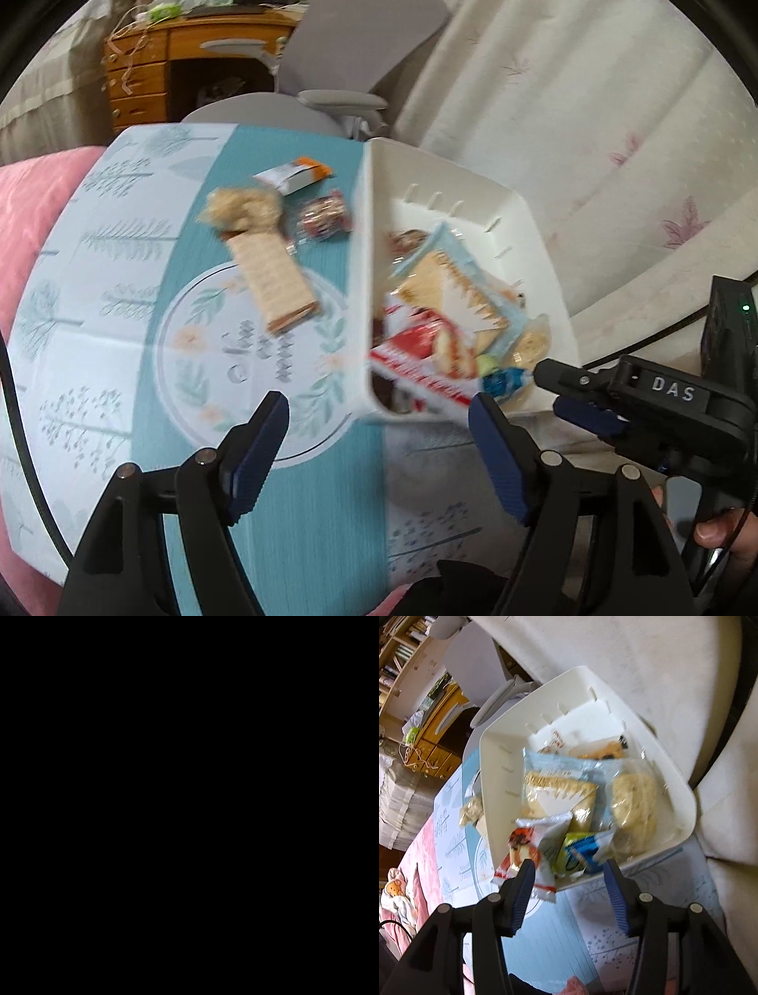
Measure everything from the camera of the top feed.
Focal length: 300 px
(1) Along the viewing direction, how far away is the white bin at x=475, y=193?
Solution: Approximately 40.2 cm.
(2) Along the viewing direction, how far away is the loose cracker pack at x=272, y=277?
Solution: Approximately 28.0 cm.
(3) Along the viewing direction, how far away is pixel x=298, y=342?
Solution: Approximately 27.4 cm.
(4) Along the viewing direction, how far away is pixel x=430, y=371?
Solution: Approximately 19.3 cm.
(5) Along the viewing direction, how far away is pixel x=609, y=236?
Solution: Approximately 24.7 cm.
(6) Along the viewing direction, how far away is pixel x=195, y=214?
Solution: Approximately 29.4 cm.
